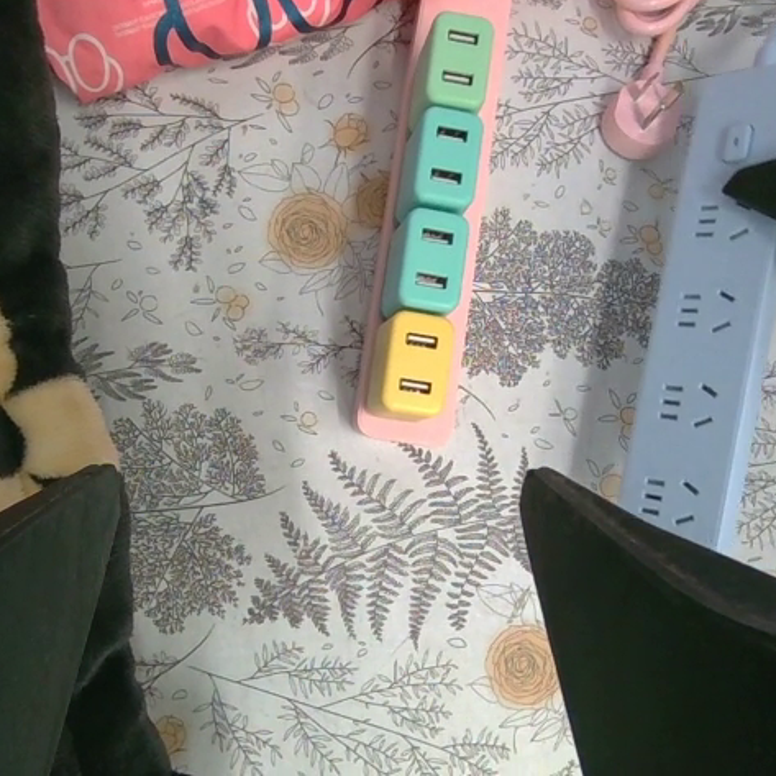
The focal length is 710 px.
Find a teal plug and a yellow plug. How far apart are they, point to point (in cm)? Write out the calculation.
Teal plug: at (427, 258), depth ≈ 27.7 cm
Yellow plug: at (412, 358), depth ≈ 27.4 cm
Gap in the image plane ≈ 4.0 cm
Depth gap = 27.7 − 27.4 = 0.3 cm
Total distance = √(gap in the image plane² + depth gap²) = √(4.0² + 0.3²) = 4.0 cm
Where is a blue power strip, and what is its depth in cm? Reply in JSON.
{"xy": [725, 250], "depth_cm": 31.3}
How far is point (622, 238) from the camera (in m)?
0.365
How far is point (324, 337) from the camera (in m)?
0.345
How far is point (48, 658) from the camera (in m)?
0.112
